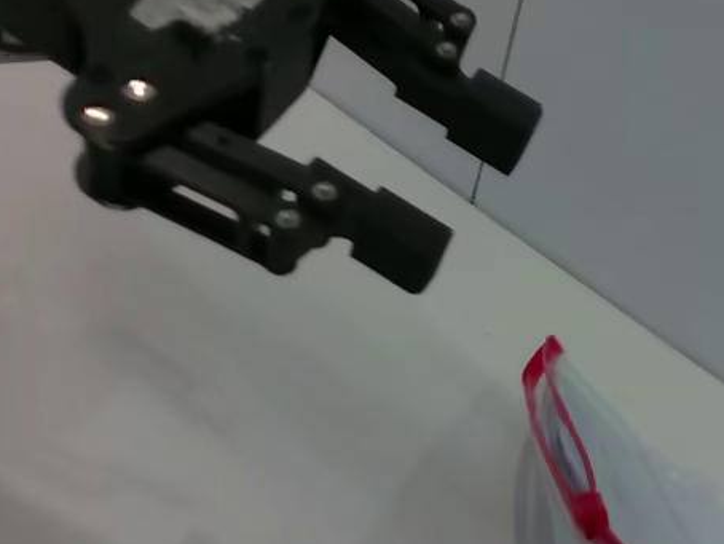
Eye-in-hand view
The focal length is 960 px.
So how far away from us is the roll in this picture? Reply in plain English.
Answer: I'd need a view that shows the roll, and this one doesn't.
Depth of the spot at pixel (59, 238) from the viewer? Reply in plain English.
Answer: Somewhere near 50.8 cm.
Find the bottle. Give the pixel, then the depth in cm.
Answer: I'd need a view that shows the bottle, and this one doesn't.
What's the distance from my viewpoint to the zipper? Reply in plain English.
Answer: The zipper sits about 39.2 cm away.
For the spot at pixel (77, 197) and the spot at pixel (26, 295), whose distance to the camera is larger? Reply in plain English.
Answer: The spot at pixel (77, 197) is the farther one.
